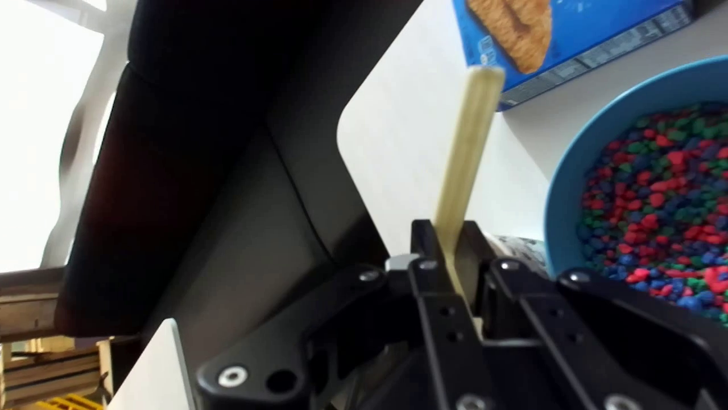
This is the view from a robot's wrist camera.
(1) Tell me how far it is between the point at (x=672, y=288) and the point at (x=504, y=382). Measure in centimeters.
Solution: It comes to 22.5 cm.
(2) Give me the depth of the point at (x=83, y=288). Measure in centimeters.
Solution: Depth: 151.5 cm.
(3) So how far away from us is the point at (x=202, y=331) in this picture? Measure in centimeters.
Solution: Its depth is about 146.8 cm.
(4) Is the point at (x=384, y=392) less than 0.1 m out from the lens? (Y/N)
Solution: Y
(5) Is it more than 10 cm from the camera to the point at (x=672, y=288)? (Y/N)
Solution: Y
